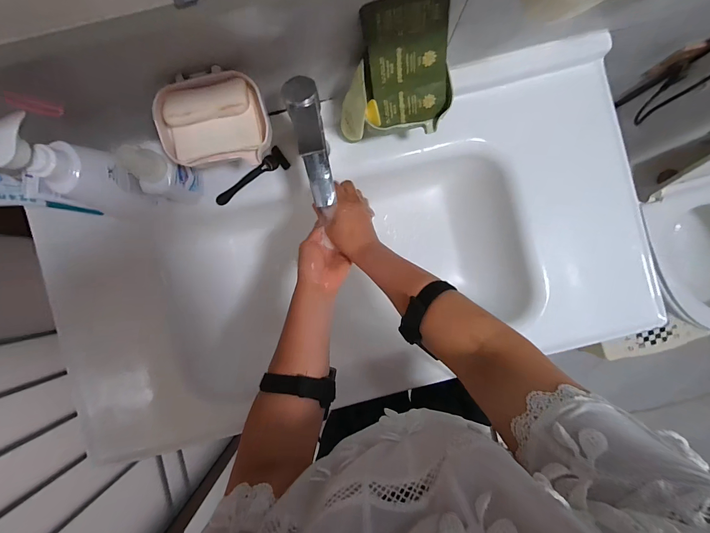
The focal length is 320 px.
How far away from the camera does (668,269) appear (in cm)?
109.0

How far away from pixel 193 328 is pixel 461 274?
53.3 centimetres

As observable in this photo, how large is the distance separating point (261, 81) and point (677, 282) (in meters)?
1.395

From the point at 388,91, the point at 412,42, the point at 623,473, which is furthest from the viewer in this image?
the point at 388,91

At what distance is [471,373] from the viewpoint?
32.7 centimetres

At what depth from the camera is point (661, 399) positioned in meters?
1.435

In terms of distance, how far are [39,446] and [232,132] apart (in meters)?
0.551

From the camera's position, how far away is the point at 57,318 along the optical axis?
1.771ft

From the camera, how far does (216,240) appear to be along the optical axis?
2.037 ft

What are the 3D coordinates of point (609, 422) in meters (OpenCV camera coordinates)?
(0.172, 0.105, 0.218)

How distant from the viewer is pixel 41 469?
1.586 feet

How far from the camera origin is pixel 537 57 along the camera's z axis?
21.38 inches

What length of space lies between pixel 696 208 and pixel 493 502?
1339 mm

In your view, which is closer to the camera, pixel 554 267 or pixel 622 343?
pixel 554 267

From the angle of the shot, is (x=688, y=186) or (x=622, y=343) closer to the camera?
(x=688, y=186)

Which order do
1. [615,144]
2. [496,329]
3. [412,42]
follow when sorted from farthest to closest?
[615,144] → [412,42] → [496,329]

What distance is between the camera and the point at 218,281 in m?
0.635

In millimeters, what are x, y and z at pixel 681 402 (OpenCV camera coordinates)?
(1443, 598, 1428)

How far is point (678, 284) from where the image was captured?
107.6 cm

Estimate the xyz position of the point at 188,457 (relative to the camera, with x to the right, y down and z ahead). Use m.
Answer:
(-0.439, 0.504, 0.852)

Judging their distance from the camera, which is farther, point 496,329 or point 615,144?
point 615,144

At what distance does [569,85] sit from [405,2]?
0.397 meters

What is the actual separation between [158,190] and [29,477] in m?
0.458
